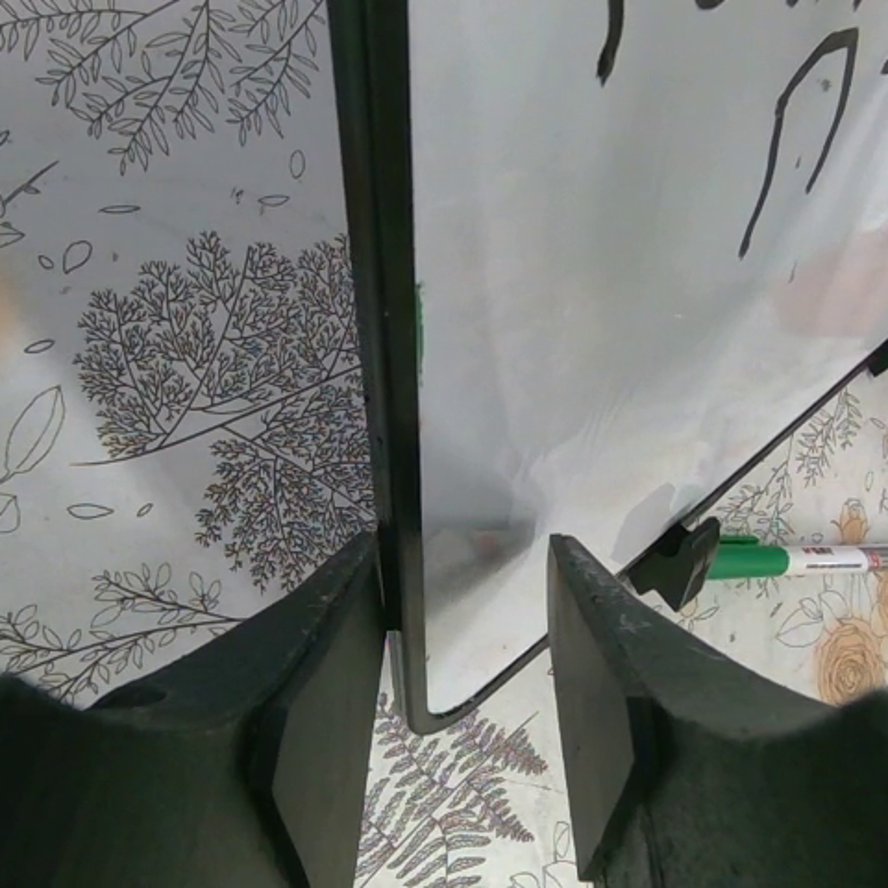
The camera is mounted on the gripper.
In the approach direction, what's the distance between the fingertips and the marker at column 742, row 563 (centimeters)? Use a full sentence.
The fingertips would come level with the marker at column 742, row 563 after a forward move of 5.8 centimeters.
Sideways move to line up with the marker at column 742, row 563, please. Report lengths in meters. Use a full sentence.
The side offset from the fingertips to the marker at column 742, row 563 works out to 0.089 meters to the right.
